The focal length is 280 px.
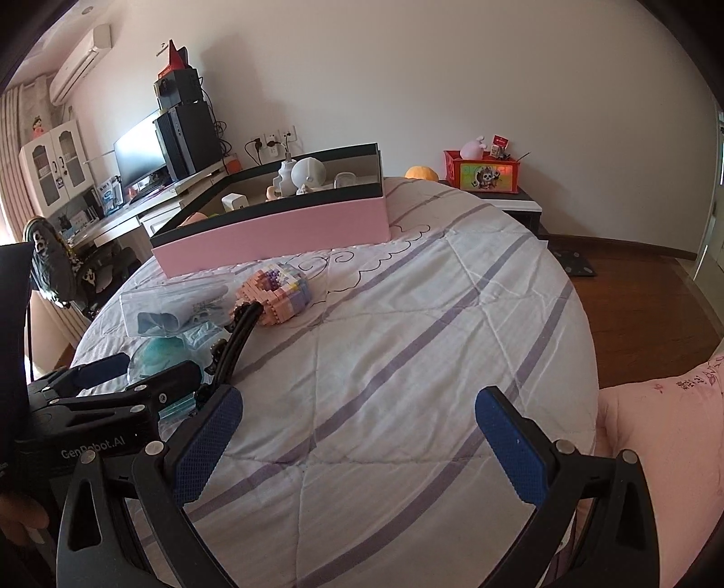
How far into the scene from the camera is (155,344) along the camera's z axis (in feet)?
0.510

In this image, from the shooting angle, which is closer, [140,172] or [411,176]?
[411,176]

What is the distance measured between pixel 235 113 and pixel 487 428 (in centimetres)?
164.5

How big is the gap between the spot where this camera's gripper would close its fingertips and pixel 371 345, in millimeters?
41

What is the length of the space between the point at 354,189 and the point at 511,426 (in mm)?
215

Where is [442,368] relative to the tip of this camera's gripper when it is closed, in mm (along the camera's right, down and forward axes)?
(45, -5, 15)

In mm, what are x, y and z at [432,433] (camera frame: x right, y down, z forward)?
(35, 57, 118)

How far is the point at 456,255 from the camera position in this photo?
21.9 centimetres

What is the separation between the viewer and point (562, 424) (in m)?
0.103

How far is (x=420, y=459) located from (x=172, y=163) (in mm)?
1469

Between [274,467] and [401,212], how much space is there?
0.276 meters

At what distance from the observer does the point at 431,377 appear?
14.1cm

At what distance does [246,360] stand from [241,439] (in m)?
0.058

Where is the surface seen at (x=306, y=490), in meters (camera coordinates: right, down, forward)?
(-0.023, 0.082, 0.106)

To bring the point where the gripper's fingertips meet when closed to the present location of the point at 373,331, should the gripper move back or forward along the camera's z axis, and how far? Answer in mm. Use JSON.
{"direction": "forward", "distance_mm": 45}

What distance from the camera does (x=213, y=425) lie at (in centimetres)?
8.1

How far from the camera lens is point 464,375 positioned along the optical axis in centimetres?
13.8

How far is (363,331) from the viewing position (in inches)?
6.90

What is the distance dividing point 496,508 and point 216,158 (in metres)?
1.599

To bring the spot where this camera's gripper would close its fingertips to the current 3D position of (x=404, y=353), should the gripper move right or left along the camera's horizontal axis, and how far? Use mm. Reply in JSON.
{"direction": "right", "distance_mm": 26}

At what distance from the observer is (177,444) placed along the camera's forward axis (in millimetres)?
64

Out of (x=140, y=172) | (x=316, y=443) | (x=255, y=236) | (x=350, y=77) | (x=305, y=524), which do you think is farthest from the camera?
(x=140, y=172)

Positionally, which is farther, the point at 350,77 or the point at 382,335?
the point at 350,77

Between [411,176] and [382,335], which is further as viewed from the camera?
[411,176]

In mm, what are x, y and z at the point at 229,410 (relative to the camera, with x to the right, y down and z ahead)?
(-49, 39, 95)

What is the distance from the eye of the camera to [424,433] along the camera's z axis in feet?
0.390

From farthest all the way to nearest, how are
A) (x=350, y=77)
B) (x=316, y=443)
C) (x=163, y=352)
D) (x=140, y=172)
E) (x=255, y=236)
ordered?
(x=140, y=172) → (x=350, y=77) → (x=255, y=236) → (x=163, y=352) → (x=316, y=443)
